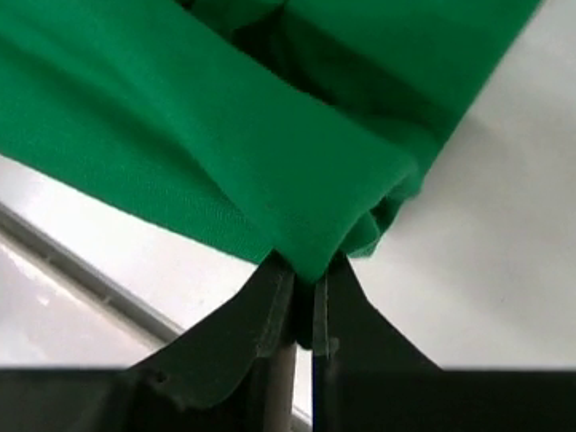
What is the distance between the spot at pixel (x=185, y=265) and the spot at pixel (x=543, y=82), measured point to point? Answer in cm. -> Best guess: 24.1 cm.
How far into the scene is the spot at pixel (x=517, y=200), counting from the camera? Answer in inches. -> It's roughly 10.2 in from the lens.
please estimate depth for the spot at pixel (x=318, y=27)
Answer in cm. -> It's roughly 26.1 cm from the lens.
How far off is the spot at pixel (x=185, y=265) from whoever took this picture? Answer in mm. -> 390 mm from the camera.
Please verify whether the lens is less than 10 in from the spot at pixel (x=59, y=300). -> nope
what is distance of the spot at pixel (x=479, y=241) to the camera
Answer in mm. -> Approximately 279 mm.
